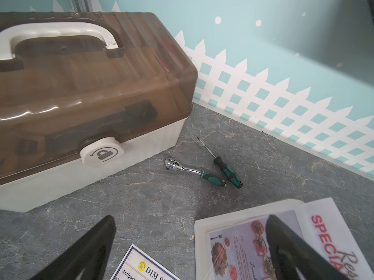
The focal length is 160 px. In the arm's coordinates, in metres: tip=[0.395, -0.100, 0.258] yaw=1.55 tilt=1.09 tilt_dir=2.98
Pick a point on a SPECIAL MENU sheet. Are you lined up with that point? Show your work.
SPECIAL MENU sheet: pixel (321, 213)
Going straight down, the gripper lands at: (154, 242)
Gap right in the image ≈ 0.139 m
Gap up in the image ≈ 0.016 m
Image right, in the arm's axes = (cos(yaw), sin(yaw)) = (cos(1.55), sin(1.55)) = (0.021, 1.000)
Image up, in the arm's axes = (-sin(yaw), cos(yaw)) = (-1.000, 0.021)
Move = gap right × image right + gap up × image up = 0.139 × (0.021, 1.000) + 0.016 × (-1.000, 0.021) = (-0.013, 0.139) m
New position = tip + move = (0.395, -0.100) + (-0.013, 0.139) = (0.382, 0.039) m
Distance to move = √((-0.013)² + 0.139²) = 0.140 m
Lined up (within 0.02 m)? 0.140 ≥ 0.02, so no
